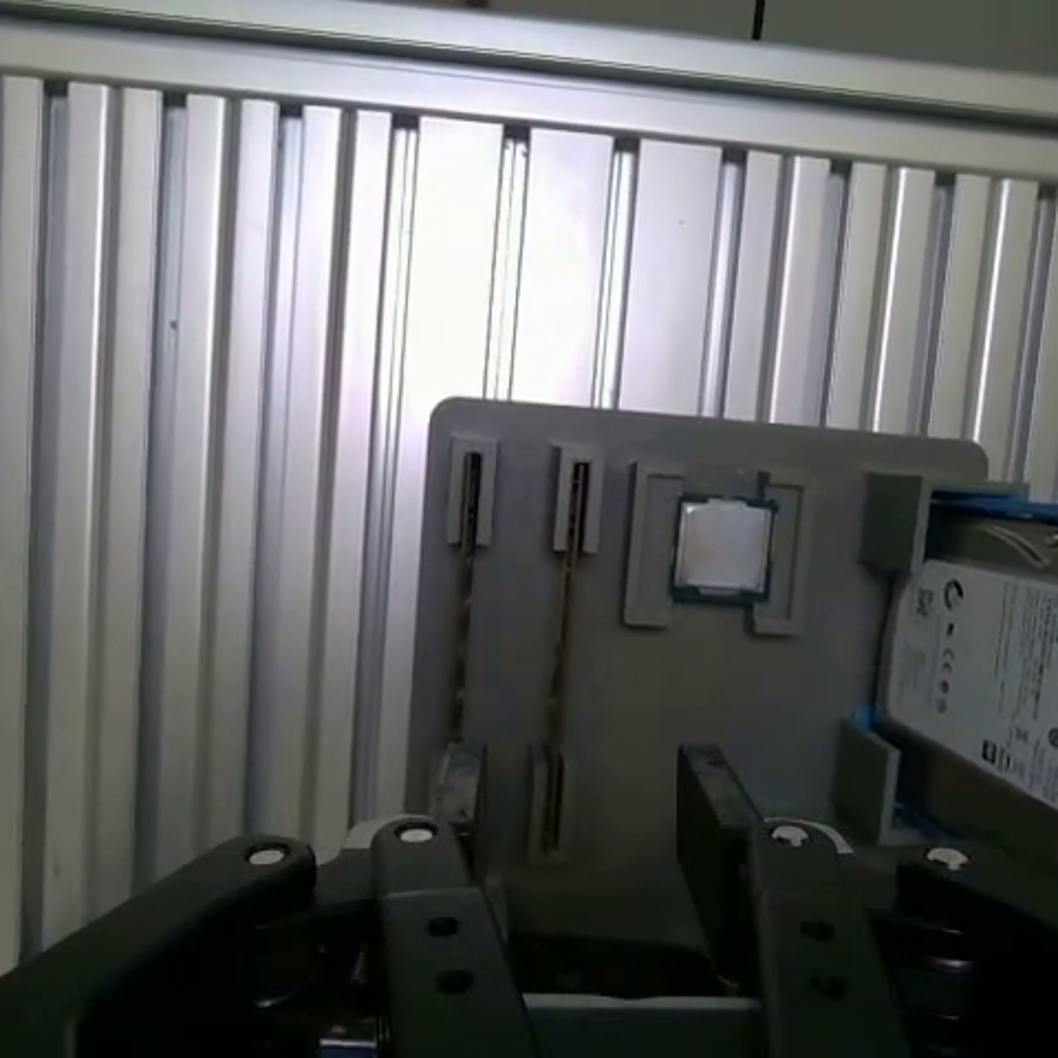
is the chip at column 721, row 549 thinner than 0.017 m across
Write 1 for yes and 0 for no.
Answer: 0
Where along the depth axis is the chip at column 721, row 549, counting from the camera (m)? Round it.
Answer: 0.30 m
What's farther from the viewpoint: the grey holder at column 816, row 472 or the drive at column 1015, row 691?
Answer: the grey holder
